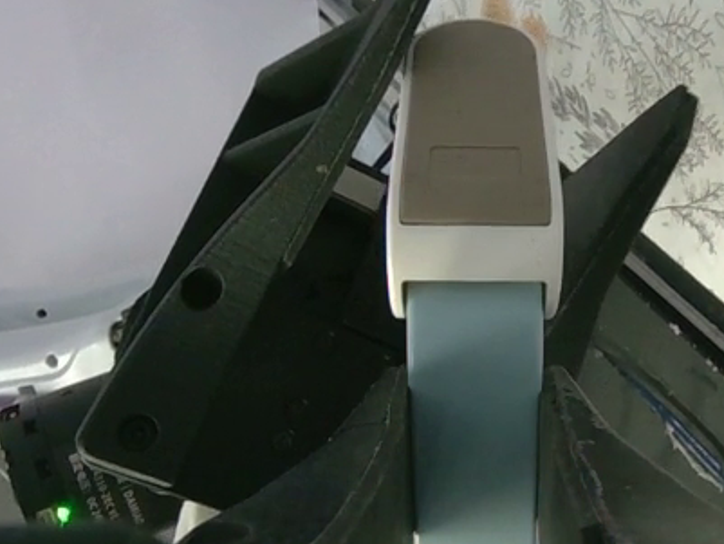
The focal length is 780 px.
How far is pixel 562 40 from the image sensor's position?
1.414ft

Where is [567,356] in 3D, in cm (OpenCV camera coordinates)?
(4.5, 1.9, 16.7)

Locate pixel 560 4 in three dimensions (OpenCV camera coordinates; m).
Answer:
(0.111, -0.149, 0.424)

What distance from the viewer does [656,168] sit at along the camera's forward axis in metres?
0.150

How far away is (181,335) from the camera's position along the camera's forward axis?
0.550 feet

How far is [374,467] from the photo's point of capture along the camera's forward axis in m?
0.091

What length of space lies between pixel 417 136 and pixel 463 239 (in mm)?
26

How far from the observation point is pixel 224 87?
0.789 metres

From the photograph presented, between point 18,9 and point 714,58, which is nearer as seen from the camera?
point 714,58

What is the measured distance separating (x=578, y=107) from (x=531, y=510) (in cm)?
34.6

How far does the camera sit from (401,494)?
10.5cm

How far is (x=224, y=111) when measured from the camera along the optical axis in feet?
2.634

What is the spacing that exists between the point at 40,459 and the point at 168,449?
9.3cm

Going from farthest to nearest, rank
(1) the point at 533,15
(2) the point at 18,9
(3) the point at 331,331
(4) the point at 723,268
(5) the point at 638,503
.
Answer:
(2) the point at 18,9 > (1) the point at 533,15 > (4) the point at 723,268 > (3) the point at 331,331 > (5) the point at 638,503

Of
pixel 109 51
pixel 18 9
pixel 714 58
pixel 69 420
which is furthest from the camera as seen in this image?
pixel 109 51

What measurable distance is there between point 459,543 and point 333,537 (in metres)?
0.076

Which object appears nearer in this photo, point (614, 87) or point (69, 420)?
point (69, 420)

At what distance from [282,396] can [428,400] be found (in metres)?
0.066

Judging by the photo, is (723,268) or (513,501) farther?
(723,268)

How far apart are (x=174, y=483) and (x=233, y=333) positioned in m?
0.037

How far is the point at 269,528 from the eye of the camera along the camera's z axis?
74mm

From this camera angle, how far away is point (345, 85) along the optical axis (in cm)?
14.8

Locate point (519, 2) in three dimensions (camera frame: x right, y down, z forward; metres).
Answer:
(0.095, -0.162, 0.461)
